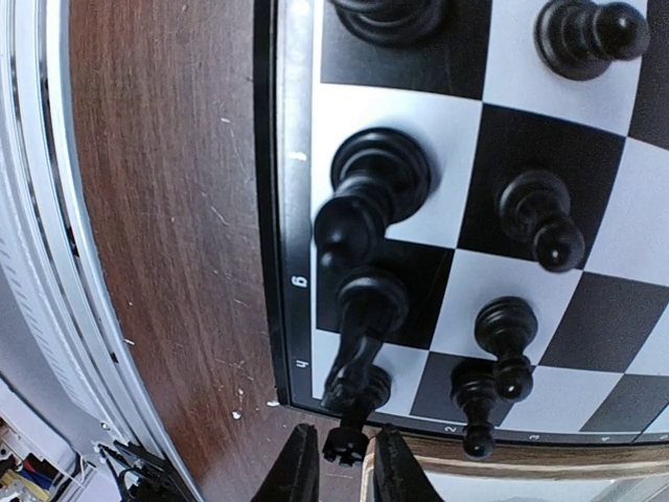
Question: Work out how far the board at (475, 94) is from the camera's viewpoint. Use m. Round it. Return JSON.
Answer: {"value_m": 0.06}

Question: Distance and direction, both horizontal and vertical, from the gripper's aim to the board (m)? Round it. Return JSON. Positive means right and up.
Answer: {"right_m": 0.02, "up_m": 0.09}

